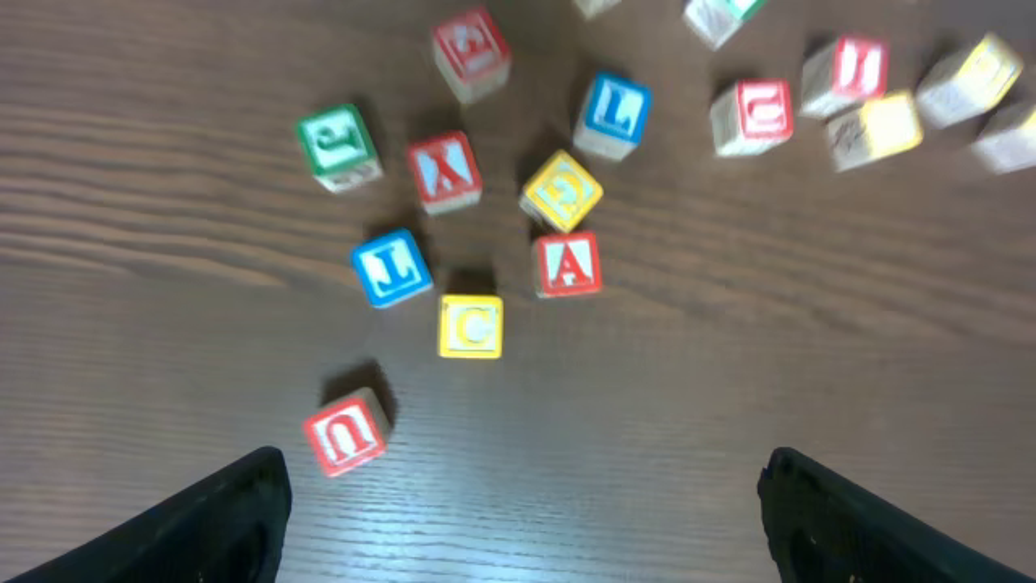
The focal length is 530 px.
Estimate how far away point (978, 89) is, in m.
0.30
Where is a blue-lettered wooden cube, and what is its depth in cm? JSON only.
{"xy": [390, 266], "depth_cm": 25.3}
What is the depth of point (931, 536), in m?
0.06
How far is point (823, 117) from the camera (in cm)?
31.6
